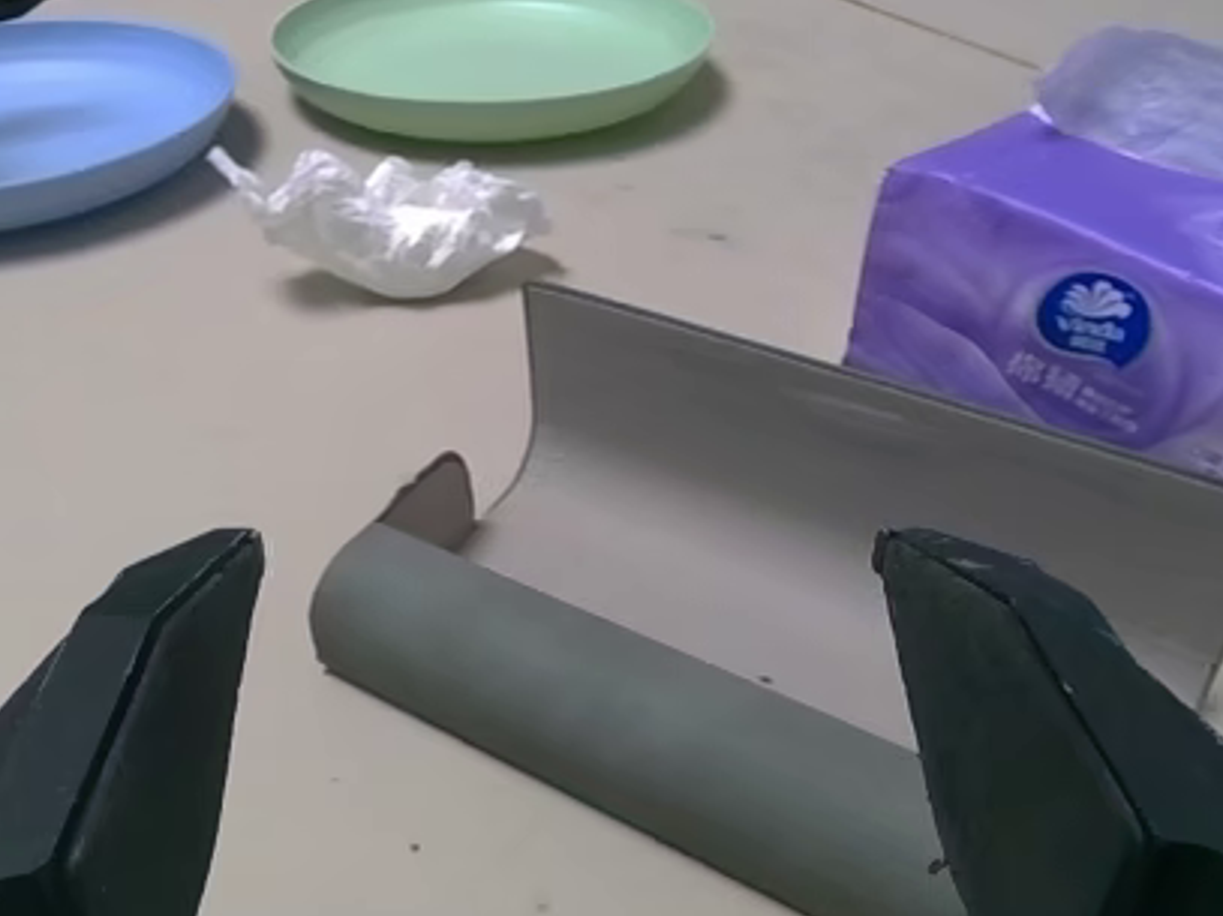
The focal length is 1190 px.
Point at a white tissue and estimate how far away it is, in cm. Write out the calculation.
Location: (398, 232)
Opposite edges: (257, 216), (527, 239)
Size in pixels = √((527 − 257)² + (239 − 216)²) = 271 px
Real size ≈ 8.3 cm
Distance = focal length × real size / size in pixels = 1190 × 8.3 / 271 = 36.4 cm
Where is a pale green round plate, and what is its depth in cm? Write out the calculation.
Location: (473, 52)
Opposite edges: (277, 55), (704, 55)
Size in pixels = 704 − 277 = 427 px
Real size ≈ 18.3 cm
Distance = focal length × real size / size in pixels = 1190 × 18.3 / 427 = 51.0 cm
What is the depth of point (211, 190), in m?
0.438
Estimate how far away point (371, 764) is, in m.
0.221
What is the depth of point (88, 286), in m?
0.378
